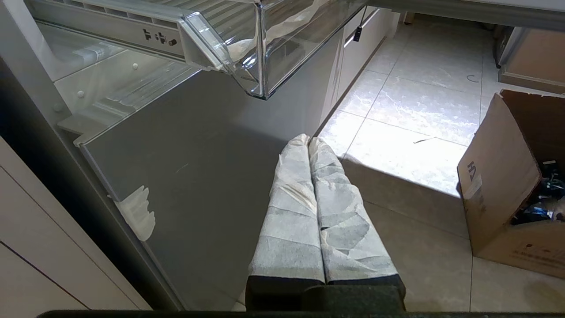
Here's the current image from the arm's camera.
Say the depth of pixel (432, 167).
5 feet

Say the depth of pixel (455, 78).
7 feet

Say the depth of pixel (120, 146).
1 foot

Say the depth of pixel (482, 30).
9 feet

Say the depth of pixel (550, 58).
6 feet

